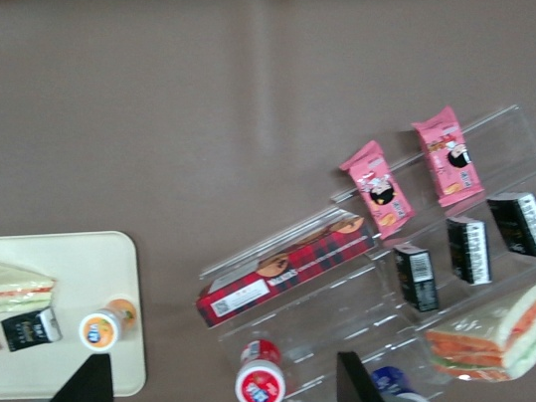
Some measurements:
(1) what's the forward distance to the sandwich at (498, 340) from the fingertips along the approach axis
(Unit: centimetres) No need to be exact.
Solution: 18
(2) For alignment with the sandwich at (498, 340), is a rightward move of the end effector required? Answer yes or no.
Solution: yes
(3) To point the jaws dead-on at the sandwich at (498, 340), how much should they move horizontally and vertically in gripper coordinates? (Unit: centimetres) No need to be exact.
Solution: 23 to the right / 7 down
